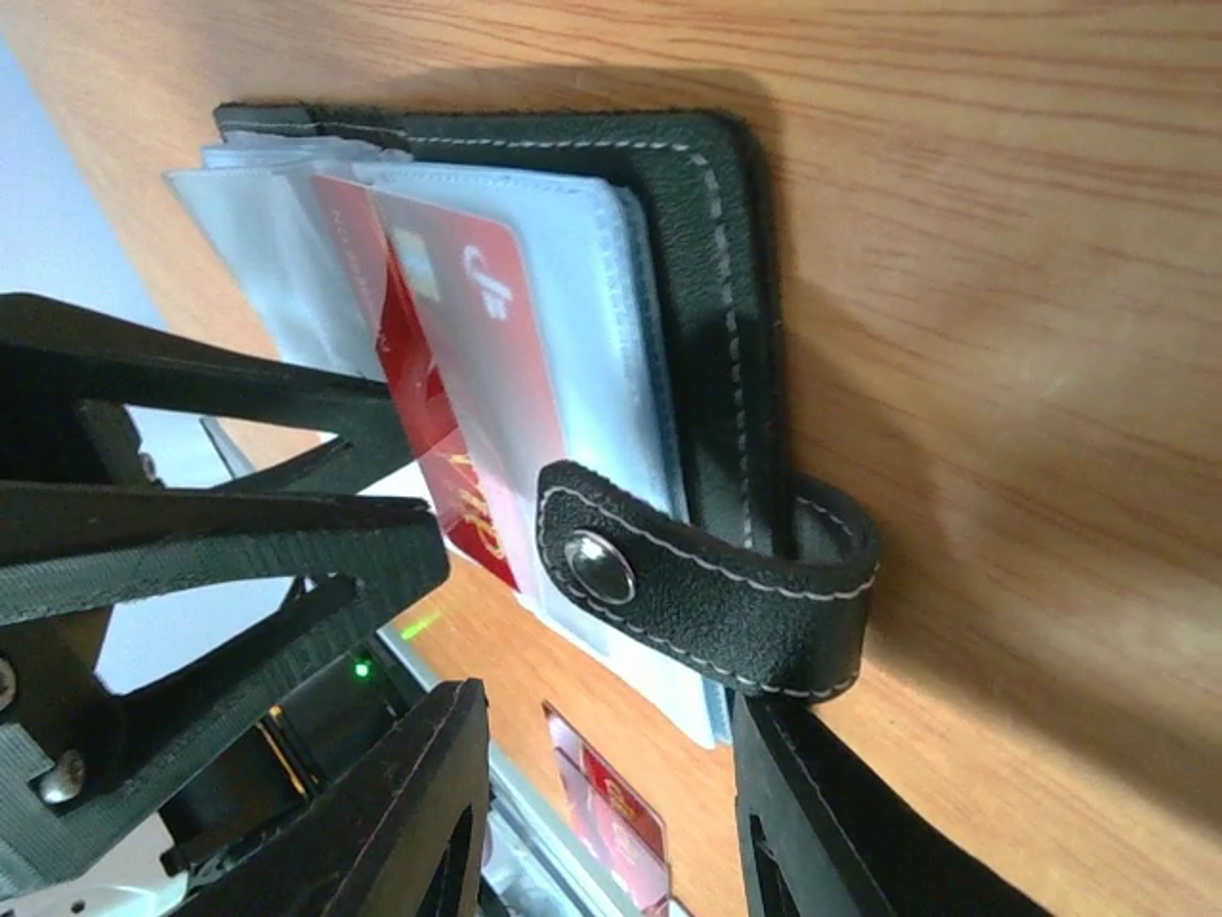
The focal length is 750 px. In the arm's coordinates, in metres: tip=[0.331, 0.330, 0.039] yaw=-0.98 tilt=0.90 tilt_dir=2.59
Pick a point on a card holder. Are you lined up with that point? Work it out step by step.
Card holder: at (753, 593)
Spot straight below the gripper: (758, 597)
Offset right in the picture ~ 0.010 m
Offset up in the picture ~ 0.029 m
Picture right, in the arm's axes = (cos(yaw), sin(yaw)) = (cos(-0.98), sin(-0.98)) = (0.557, -0.830)
Picture up, in the arm's axes = (-sin(yaw), cos(yaw)) = (0.830, 0.557)
Move = offset right * picture right + offset up * picture up = 0.010 * (0.557, -0.830) + 0.029 * (0.830, 0.557) = (0.030, 0.008) m
Goal = tip + move = (0.331, 0.330) + (0.030, 0.008) = (0.361, 0.338) m
Length of the move = sqrt(0.030**2 + 0.008**2) = 0.031 m
Lined up (within 0.02 m)? 0.031 >= 0.02, so no
